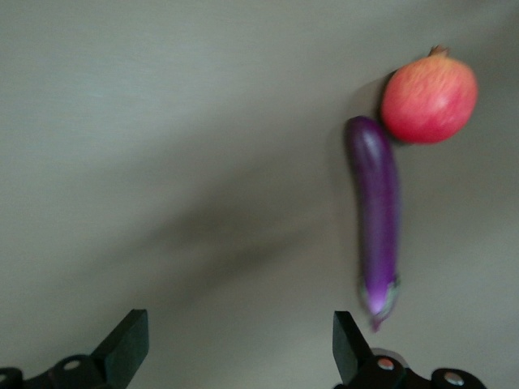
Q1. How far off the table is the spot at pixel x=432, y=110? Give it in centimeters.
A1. 6

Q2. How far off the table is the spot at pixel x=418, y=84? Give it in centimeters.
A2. 6

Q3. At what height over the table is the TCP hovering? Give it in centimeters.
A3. 15

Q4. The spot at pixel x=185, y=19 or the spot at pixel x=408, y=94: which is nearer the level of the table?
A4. spot at pixel x=185, y=19

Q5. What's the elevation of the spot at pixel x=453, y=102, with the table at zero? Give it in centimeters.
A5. 7

